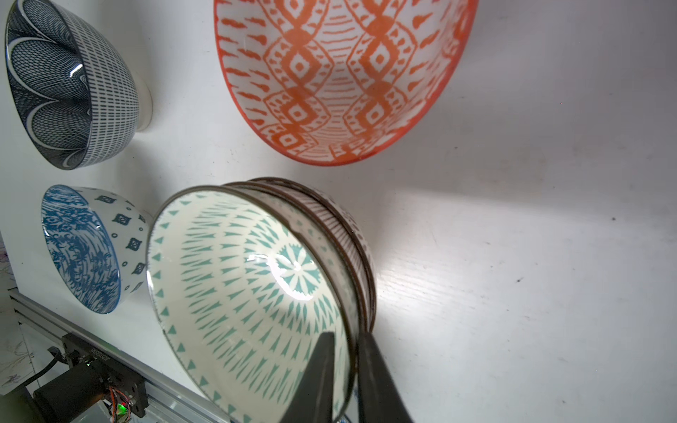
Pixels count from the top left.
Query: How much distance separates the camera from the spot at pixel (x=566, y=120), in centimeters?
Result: The camera is 11.9cm from the spot at pixel (x=566, y=120).
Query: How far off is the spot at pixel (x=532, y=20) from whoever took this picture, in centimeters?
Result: Somewhere near 11.5cm.
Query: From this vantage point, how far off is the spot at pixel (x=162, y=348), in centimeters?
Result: About 30.6cm from the camera.
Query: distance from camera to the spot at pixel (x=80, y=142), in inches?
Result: Close to 8.3in.
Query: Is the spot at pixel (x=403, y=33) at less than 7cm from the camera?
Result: no
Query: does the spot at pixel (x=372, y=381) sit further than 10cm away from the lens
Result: no
